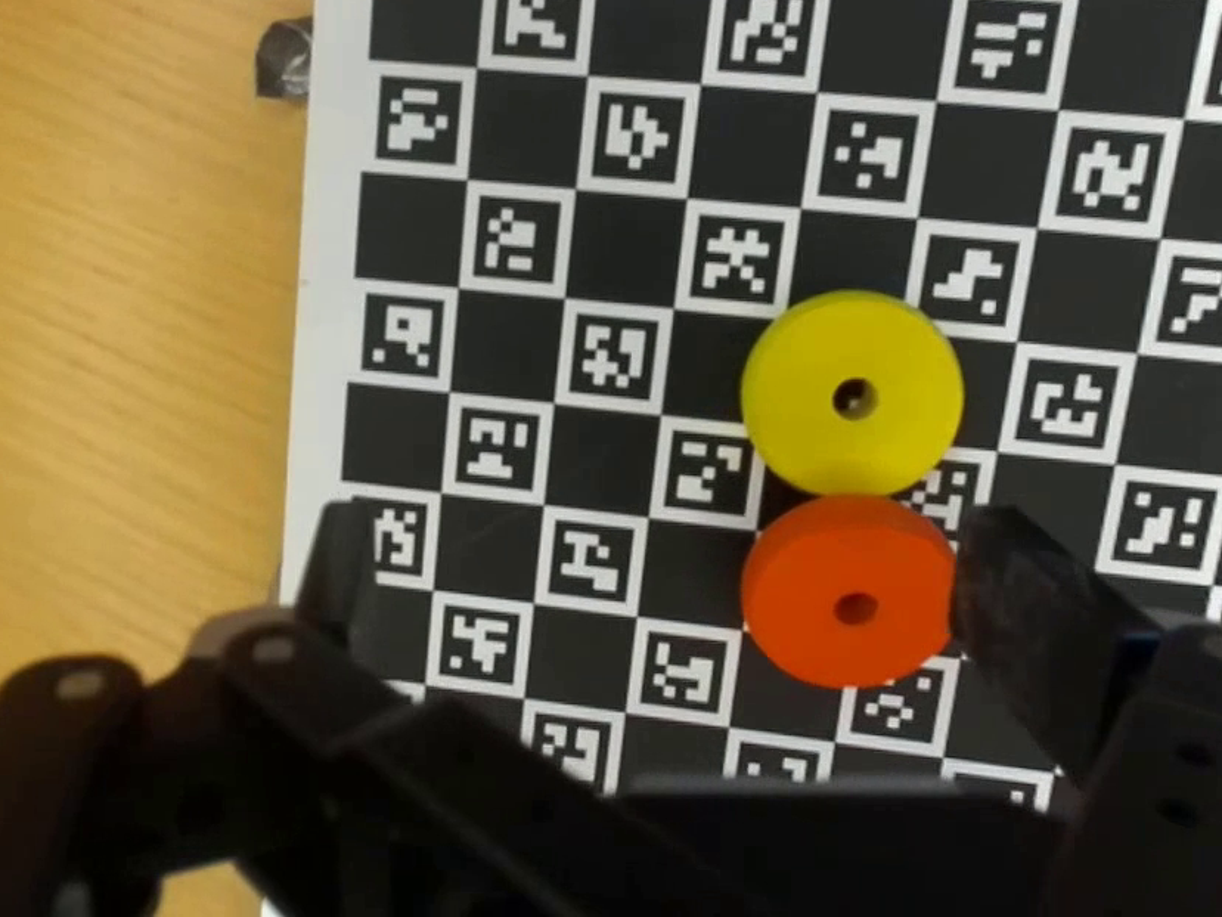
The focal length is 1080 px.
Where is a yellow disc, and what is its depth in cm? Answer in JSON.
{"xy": [850, 375], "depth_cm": 18.5}
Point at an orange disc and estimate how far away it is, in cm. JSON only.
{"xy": [850, 560], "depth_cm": 18.4}
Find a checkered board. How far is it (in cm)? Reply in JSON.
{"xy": [726, 84], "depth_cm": 19.0}
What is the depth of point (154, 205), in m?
0.232
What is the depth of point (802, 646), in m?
0.191
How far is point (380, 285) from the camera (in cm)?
20.4
